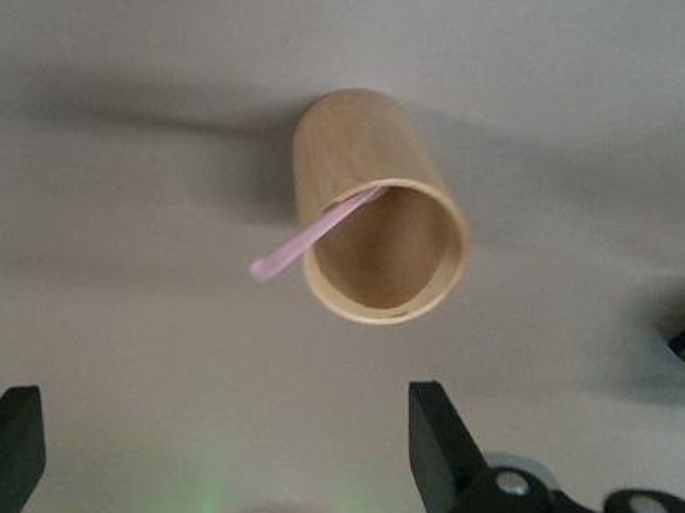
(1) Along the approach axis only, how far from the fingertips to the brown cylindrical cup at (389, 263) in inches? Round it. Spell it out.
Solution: six inches
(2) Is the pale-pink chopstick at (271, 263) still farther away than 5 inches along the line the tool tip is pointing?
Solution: no
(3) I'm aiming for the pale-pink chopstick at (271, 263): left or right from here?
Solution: right
